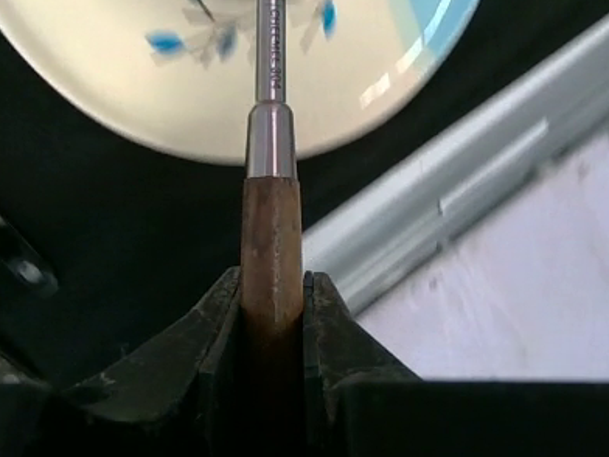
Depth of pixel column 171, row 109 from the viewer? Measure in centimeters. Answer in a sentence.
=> Along the camera's viewing axis, pixel column 171, row 109 is 23 centimeters out.
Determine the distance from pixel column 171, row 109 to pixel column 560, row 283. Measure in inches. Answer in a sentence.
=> Pixel column 171, row 109 and pixel column 560, row 283 sit about 9 inches from each other.
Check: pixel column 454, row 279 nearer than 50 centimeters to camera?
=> yes
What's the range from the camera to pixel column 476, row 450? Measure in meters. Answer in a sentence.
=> Pixel column 476, row 450 lies at roughly 0.03 meters from the camera.
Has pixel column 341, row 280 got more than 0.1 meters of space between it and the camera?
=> yes
